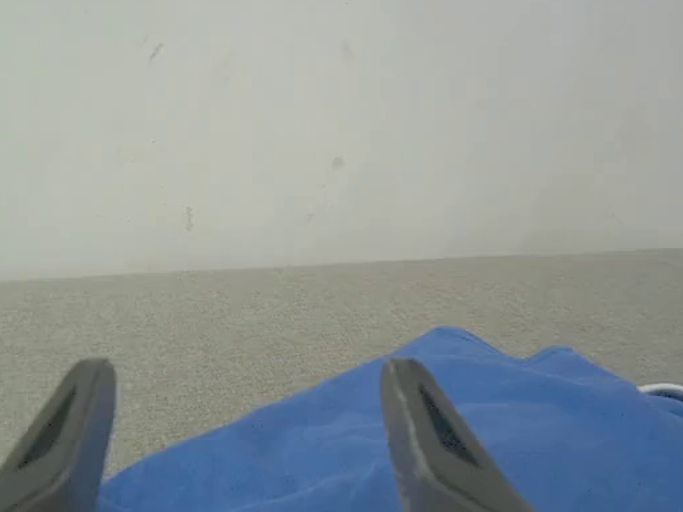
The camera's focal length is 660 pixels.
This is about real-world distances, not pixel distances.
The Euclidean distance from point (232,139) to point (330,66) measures 94 mm.
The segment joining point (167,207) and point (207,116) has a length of 80 mm.
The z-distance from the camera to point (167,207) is 525 mm.
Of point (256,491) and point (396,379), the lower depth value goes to point (396,379).
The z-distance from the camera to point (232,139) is 520 mm.
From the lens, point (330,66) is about 523 mm away.
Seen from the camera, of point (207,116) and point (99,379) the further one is point (207,116).
